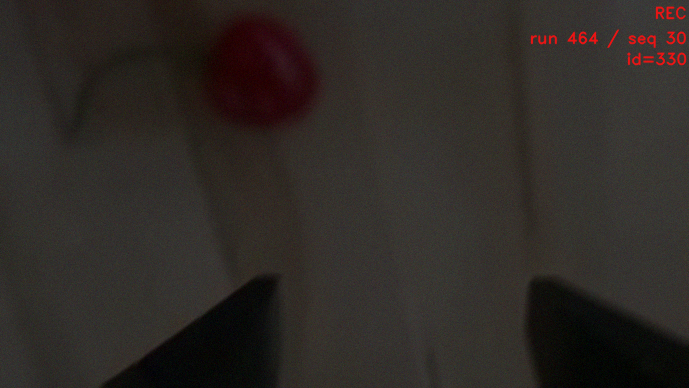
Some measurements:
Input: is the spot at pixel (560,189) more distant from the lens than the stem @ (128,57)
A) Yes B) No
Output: A
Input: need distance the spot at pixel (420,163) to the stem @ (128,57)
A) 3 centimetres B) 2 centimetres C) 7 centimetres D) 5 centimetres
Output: C
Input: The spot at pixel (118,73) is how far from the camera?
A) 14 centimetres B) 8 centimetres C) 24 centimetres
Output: A
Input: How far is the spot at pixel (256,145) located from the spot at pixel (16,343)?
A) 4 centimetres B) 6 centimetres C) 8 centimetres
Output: C
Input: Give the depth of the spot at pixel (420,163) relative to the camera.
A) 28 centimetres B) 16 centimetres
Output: B
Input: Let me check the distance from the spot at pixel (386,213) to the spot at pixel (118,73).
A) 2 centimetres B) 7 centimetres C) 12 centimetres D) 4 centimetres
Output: B
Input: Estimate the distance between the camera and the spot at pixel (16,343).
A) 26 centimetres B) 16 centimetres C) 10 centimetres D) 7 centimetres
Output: B
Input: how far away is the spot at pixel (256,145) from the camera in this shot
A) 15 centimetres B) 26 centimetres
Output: A
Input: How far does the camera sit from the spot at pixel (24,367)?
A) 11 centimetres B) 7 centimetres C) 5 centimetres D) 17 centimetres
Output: D
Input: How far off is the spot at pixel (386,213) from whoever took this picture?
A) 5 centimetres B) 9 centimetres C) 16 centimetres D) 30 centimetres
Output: C
